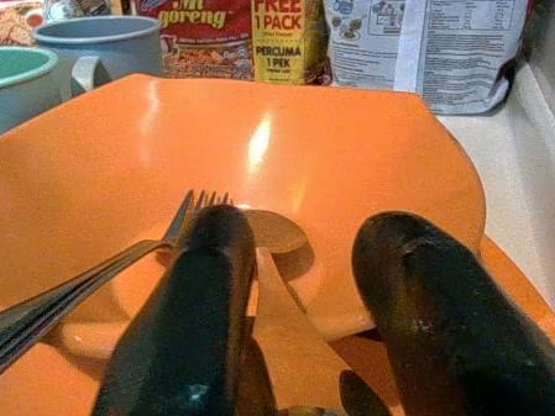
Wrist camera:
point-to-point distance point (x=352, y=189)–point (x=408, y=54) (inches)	8.0
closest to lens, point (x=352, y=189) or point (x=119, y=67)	point (x=352, y=189)
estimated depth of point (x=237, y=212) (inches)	4.0
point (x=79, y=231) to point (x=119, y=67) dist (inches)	5.3
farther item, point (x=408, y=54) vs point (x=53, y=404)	point (x=408, y=54)
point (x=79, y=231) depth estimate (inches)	8.0
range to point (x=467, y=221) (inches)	5.7
